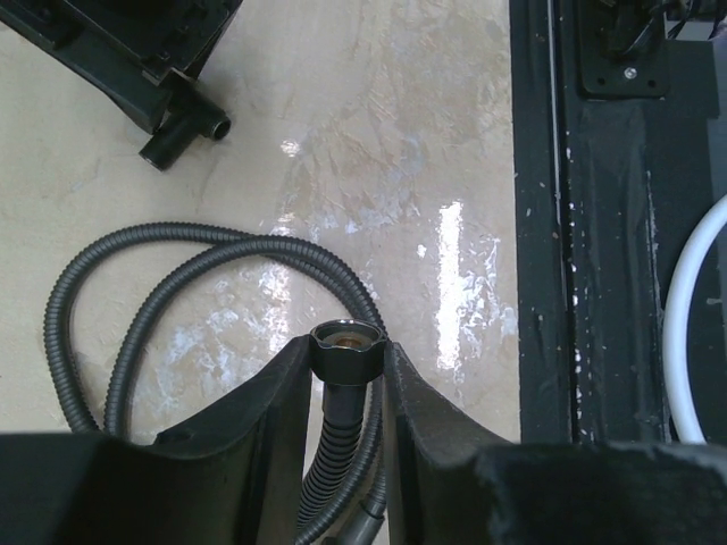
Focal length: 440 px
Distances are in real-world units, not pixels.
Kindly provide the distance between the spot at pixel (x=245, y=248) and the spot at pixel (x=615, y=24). 330 millimetres
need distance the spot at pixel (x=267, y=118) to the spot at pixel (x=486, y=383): 253 millimetres
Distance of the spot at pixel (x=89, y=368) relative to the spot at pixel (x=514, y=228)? 318 millimetres
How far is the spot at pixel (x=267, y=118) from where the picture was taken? 333 millimetres
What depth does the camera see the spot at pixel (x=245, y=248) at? 297 millimetres
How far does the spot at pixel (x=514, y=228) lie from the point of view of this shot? 332 millimetres
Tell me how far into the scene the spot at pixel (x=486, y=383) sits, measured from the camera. 315 millimetres
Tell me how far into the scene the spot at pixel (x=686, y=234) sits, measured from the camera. 330 millimetres
